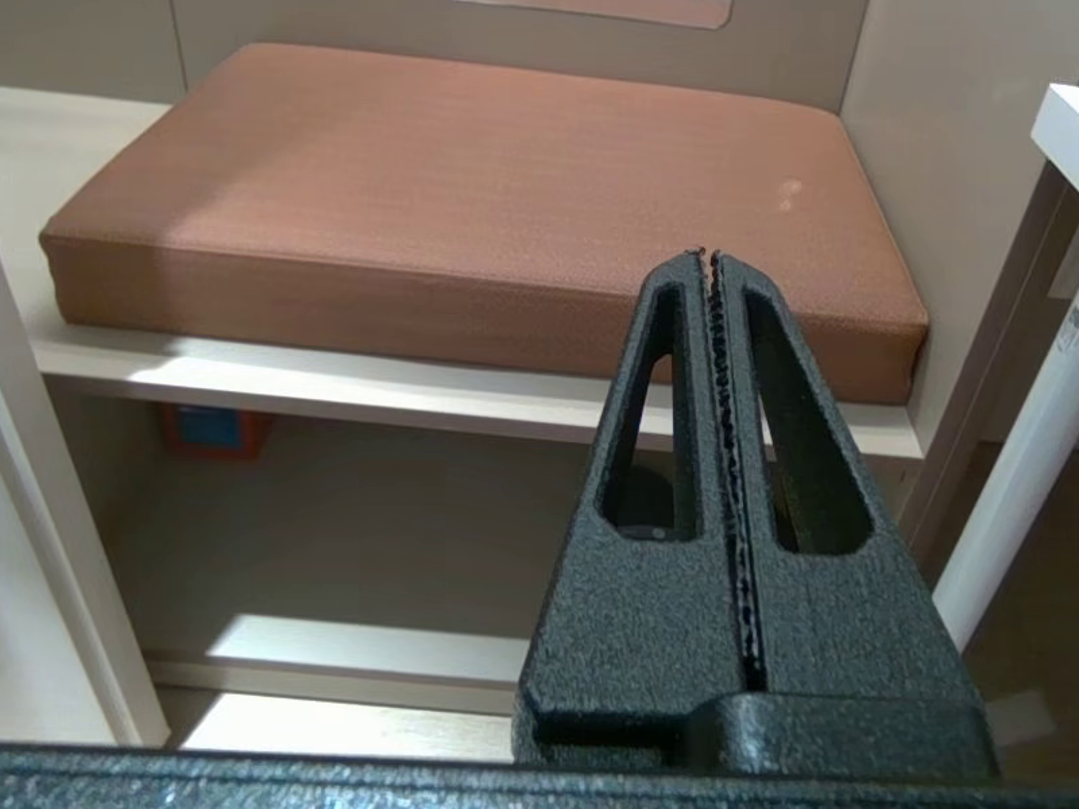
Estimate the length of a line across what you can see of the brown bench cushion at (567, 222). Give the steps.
Actual size ~ 66.8 cm
Edge pixels: (94, 175), (901, 256)
Apparent size = sqrt((901 - 94)**2 + (256 - 175)**2) = 811 px
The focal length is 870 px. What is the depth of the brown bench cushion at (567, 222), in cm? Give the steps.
Depth = focal length * actual size / apparent size = 870 * 66.8 / 811 = 71.7 cm
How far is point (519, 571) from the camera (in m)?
0.978
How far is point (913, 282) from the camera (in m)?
0.718
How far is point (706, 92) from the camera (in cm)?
99.7
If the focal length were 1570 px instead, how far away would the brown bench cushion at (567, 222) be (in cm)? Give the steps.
Depth = focal length * actual size / apparent size = 1570 * 66.8 / 811 = 129.3 cm
